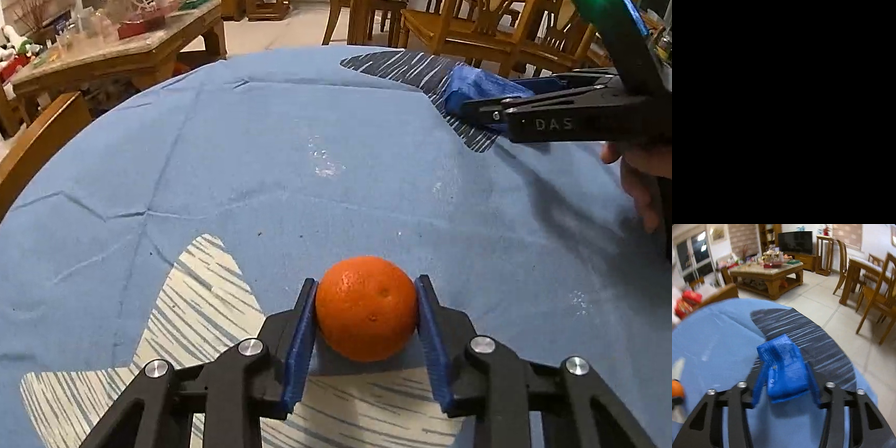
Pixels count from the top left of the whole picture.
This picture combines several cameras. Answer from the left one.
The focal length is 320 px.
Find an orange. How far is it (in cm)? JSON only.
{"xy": [367, 307], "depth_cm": 10.0}
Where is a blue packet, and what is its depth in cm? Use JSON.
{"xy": [473, 83], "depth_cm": 22.2}
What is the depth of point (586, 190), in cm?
19.8
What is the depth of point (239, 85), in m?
0.219
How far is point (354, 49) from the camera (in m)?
0.282
